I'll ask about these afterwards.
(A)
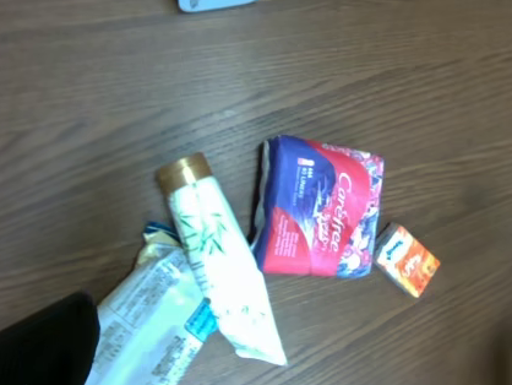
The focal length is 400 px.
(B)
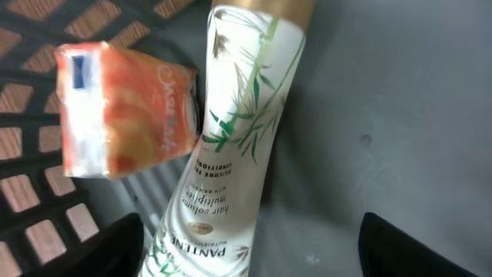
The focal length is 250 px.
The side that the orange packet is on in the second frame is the left.
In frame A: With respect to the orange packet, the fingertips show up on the left side of the frame.
